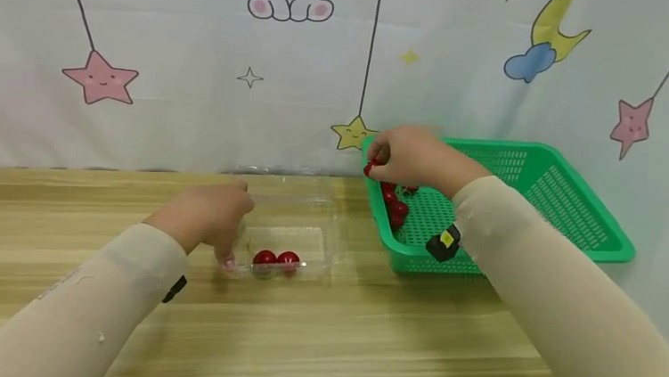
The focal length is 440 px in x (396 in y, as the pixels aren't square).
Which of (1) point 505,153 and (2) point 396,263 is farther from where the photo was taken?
(1) point 505,153

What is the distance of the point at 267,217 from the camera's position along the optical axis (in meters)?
0.716

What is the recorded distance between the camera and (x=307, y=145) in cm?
77.2

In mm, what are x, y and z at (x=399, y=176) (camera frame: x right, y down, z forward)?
(80, -18, 553)

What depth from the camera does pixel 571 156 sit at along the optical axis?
736 millimetres

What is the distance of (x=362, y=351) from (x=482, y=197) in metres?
0.259

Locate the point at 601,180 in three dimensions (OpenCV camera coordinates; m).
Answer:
(0.400, -0.016, 0.679)

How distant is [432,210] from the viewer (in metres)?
0.763

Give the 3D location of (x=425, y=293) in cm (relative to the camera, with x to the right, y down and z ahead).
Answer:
(12.7, 16.2, 64.8)

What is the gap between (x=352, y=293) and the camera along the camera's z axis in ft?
2.075

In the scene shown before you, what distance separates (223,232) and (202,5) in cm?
33.8

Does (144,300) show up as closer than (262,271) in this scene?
Yes

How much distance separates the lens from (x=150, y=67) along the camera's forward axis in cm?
61.0

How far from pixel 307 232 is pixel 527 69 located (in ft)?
1.456

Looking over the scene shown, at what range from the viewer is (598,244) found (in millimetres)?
651

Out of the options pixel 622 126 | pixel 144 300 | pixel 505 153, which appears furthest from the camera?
pixel 505 153

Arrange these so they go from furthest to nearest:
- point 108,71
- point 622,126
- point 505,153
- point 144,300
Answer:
point 505,153 → point 622,126 → point 108,71 → point 144,300

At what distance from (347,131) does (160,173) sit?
0.343 m

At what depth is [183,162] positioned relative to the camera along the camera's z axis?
0.760 m

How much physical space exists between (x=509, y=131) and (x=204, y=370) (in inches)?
24.48

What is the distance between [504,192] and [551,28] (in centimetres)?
34.5

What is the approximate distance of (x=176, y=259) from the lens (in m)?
0.439
